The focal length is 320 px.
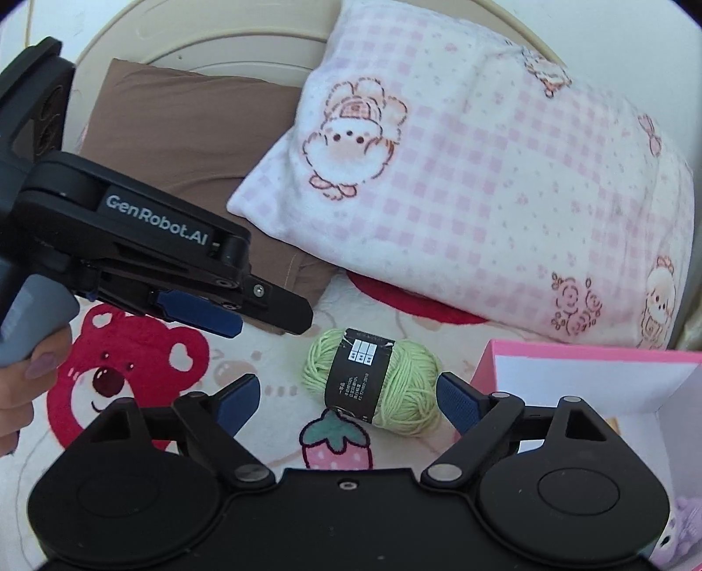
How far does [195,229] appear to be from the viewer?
0.095m

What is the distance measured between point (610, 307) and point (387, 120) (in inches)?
13.33

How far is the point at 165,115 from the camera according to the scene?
0.413 meters

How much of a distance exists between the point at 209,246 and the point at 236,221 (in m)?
0.301

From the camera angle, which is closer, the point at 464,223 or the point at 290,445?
the point at 290,445

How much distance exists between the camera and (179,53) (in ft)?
1.449

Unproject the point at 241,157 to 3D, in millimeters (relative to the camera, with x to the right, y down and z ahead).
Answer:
(-140, -196, 385)

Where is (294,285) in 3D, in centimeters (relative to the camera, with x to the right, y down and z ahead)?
(-6.2, -2.4, 38.6)

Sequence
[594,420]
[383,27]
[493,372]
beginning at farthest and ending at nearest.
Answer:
[383,27] > [493,372] > [594,420]

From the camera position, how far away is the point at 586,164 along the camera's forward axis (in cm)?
29.2

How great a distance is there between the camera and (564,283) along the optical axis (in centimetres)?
31.8

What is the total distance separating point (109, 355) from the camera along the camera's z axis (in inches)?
13.00

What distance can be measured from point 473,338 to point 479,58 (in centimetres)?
33.7

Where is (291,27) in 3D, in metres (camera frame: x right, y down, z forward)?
(-0.091, -0.460, 0.390)

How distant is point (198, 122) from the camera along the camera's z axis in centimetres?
40.4

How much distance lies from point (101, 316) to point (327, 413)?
0.359m

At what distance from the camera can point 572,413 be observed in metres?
0.074

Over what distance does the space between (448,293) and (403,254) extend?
0.230ft

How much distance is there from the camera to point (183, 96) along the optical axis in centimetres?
41.4

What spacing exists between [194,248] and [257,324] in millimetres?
288

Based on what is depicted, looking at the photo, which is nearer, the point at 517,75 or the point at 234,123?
the point at 517,75

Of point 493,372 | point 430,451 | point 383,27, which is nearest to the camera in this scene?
point 493,372
